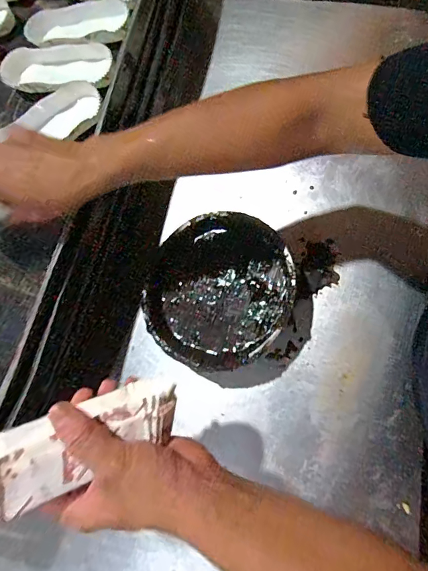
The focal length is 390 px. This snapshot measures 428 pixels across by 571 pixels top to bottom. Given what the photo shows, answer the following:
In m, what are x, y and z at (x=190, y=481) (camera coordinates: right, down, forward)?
(-0.007, 0.137, 0.331)

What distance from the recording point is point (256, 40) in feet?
2.136

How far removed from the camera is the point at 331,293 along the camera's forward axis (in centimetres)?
54.7

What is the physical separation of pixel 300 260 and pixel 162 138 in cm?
28.8

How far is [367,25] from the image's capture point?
2.010 feet

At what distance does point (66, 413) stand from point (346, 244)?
397 mm

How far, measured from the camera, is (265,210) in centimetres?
58.8

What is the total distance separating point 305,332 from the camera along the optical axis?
0.547 metres

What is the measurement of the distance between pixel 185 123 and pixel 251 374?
0.345 metres

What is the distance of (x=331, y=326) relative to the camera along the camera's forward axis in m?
0.542

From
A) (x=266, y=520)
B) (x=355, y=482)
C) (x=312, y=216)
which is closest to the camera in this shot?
(x=266, y=520)

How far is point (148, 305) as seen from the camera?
55.3 centimetres

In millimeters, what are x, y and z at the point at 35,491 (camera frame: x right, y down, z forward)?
(-111, 132, 335)

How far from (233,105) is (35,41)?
0.409m

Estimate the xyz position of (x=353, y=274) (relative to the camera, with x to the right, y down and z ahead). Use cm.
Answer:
(21.2, -1.7, 54.5)

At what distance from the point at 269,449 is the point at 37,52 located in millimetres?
626

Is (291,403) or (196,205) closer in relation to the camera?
(291,403)

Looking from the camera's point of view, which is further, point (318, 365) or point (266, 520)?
point (318, 365)

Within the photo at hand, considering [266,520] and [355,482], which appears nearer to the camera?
[266,520]

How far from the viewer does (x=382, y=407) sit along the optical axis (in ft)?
1.687

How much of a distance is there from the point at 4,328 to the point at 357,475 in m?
0.471

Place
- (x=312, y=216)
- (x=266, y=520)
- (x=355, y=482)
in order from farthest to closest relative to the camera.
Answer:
(x=312, y=216)
(x=355, y=482)
(x=266, y=520)

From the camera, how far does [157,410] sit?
1.180 ft
